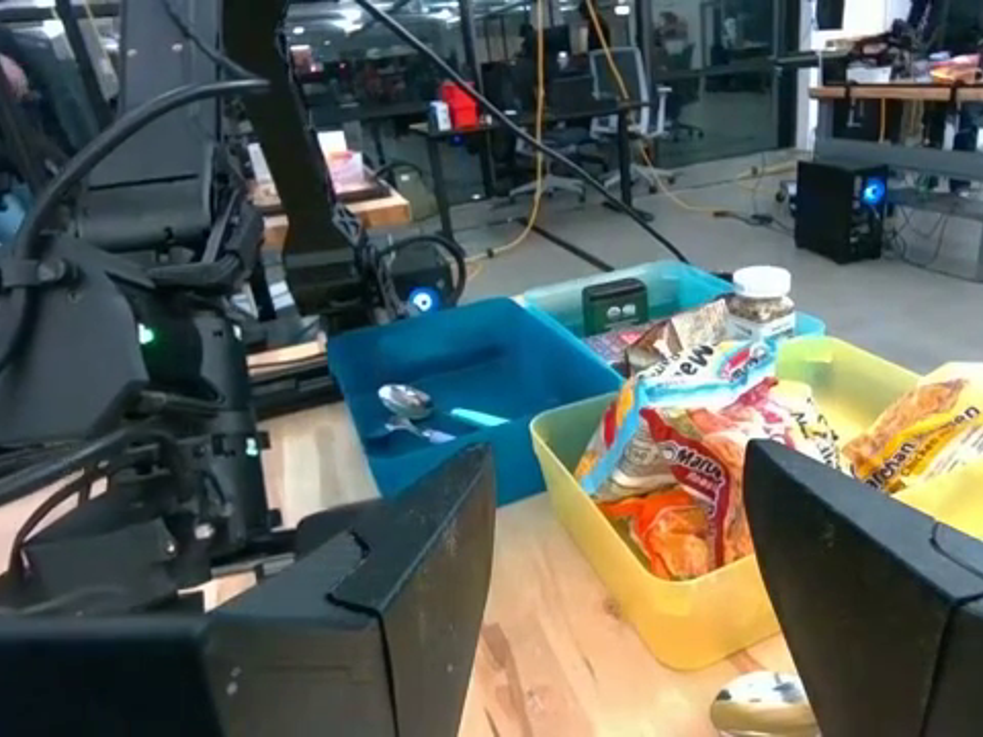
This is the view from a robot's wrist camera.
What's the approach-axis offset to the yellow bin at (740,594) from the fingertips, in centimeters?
16.2 cm
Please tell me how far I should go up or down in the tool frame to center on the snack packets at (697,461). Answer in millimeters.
113 mm down
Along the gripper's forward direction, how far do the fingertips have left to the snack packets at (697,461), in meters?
0.210 m
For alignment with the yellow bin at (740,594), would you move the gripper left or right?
right
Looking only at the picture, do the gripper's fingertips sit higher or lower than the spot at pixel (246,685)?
higher
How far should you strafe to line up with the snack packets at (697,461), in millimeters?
55 mm right
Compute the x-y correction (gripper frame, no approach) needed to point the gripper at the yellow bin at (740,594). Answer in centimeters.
7.1 cm right, then 15.8 cm down
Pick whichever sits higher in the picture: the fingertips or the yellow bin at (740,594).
the fingertips
